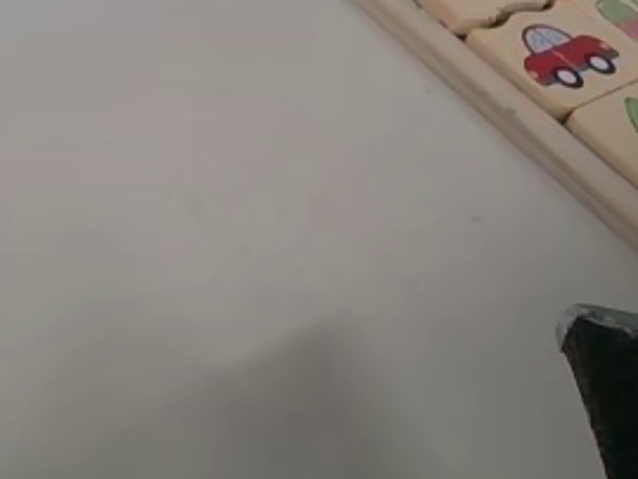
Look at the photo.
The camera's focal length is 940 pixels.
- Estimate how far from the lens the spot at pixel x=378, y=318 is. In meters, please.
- 0.153 meters.
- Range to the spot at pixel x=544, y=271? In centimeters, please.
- 17.3 centimeters.
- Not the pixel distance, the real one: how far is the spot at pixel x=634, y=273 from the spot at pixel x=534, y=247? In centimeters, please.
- 1.9 centimeters.
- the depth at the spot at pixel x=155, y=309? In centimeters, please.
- 13.8 centimeters.
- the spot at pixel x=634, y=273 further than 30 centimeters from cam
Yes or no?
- No.
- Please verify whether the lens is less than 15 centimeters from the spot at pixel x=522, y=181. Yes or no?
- No.
